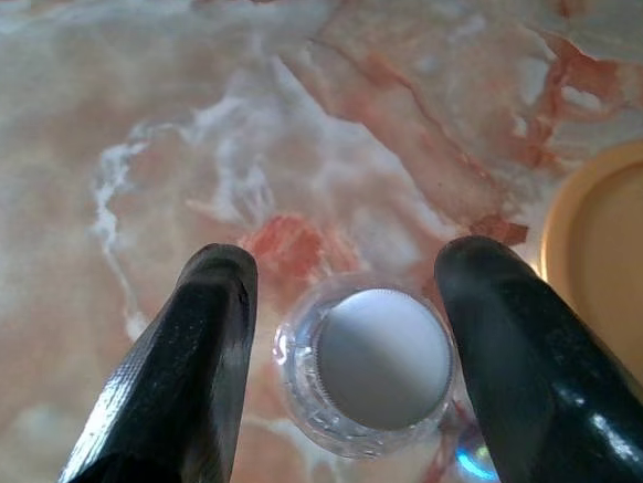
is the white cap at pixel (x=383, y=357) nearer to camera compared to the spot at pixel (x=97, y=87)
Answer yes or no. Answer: yes
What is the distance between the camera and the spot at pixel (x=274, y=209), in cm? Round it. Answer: The depth is 24 cm.
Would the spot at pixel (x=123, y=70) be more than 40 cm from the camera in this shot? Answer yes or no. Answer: no
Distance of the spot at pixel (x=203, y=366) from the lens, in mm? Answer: Roughly 62 mm from the viewpoint.
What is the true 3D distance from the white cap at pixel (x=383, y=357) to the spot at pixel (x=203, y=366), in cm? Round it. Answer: ~4 cm
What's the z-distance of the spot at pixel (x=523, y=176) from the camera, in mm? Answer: It's about 254 mm away.
